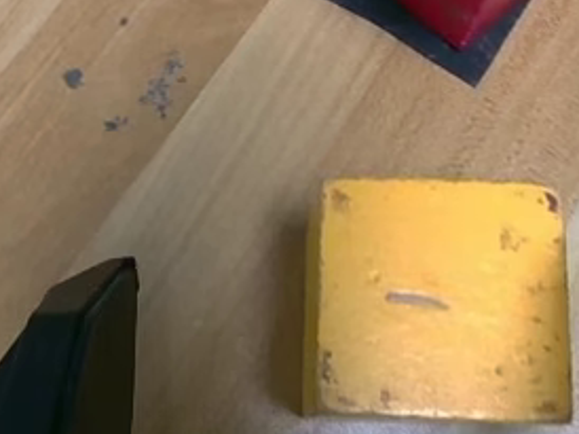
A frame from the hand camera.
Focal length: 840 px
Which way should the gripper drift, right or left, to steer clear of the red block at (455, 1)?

left

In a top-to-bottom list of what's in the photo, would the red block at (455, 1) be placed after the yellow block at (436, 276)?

no

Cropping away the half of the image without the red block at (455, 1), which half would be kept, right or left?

right

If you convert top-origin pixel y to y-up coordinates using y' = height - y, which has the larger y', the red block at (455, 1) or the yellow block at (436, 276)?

the red block

